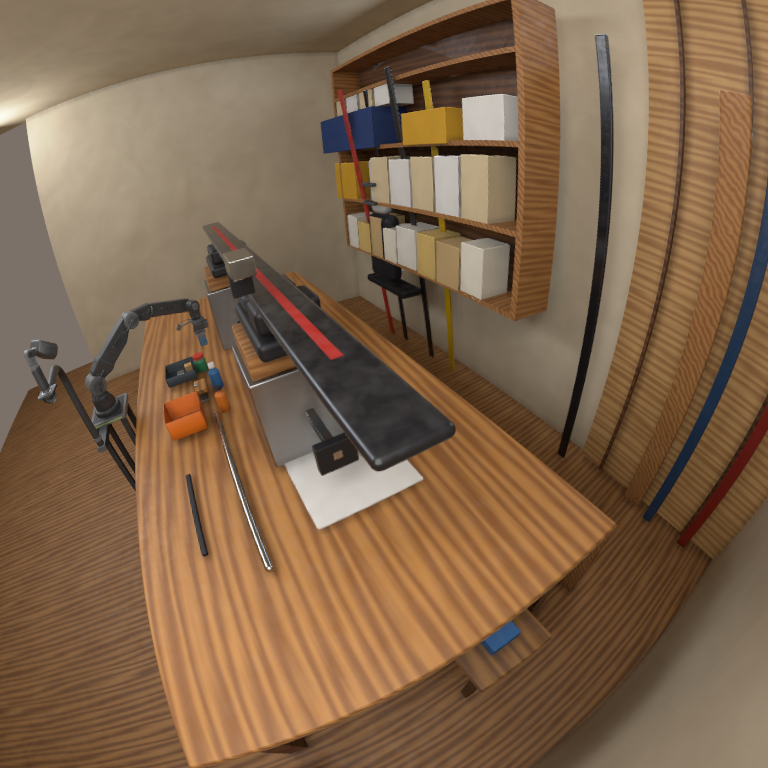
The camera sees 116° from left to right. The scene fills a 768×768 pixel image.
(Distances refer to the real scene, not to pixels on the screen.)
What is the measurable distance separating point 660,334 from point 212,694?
211.7 centimetres

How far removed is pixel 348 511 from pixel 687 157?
1.85m

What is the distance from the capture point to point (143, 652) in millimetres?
1259

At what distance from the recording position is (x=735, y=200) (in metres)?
0.76

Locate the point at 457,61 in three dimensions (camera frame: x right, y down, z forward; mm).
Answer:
(382, -1675, 1436)

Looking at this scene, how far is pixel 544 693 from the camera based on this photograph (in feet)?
3.60

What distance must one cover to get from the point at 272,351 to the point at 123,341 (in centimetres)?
94.8

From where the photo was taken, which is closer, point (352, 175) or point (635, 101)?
point (635, 101)

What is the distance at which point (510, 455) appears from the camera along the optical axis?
120.0 cm

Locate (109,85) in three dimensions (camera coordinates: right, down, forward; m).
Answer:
(-2.500, -2.718, 2.010)

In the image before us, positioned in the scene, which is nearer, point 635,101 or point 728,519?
point 635,101

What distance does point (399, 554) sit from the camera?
3.077ft

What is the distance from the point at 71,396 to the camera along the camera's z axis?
3.534 ft

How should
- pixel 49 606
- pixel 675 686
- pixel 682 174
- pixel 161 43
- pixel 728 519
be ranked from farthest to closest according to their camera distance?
1. pixel 161 43
2. pixel 49 606
3. pixel 728 519
4. pixel 682 174
5. pixel 675 686

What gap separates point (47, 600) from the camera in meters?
1.37

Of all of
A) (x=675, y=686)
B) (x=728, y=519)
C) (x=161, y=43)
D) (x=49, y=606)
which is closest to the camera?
(x=675, y=686)

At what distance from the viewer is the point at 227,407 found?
148.5 centimetres

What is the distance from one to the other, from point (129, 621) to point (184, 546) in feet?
3.71

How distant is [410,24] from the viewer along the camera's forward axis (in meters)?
1.96

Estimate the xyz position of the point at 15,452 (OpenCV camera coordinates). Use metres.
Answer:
(-3.677, 0.684, 2.449)

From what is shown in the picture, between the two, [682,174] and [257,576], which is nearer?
[257,576]

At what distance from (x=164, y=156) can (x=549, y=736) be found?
4.81 metres

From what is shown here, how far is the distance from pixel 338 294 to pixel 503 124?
3203 mm
